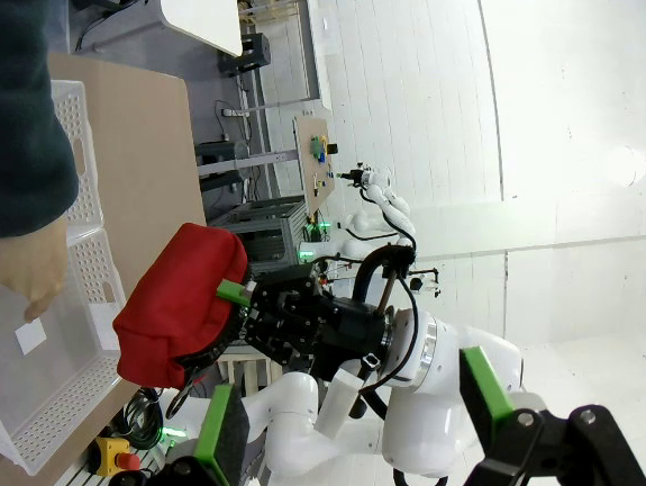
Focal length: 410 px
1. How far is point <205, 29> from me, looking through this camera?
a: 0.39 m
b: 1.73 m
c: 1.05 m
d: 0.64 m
c
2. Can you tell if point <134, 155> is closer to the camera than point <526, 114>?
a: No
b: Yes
b
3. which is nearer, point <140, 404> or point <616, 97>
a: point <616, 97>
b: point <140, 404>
b
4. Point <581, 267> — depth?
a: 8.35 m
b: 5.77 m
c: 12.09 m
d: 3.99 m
d
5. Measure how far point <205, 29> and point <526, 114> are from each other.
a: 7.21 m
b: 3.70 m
b
